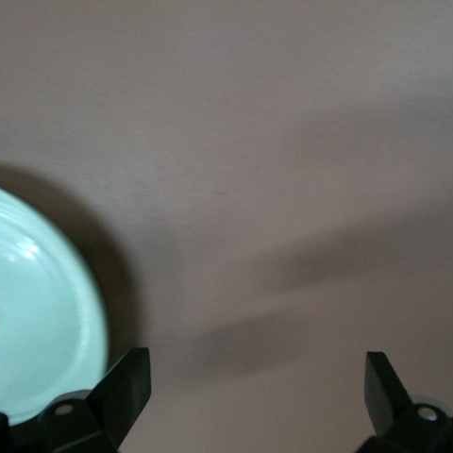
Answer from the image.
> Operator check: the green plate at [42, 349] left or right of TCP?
left
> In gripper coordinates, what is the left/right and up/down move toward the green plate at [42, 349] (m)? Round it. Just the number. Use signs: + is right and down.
(-0.15, 0.03)
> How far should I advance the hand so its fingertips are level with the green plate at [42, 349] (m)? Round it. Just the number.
0.08
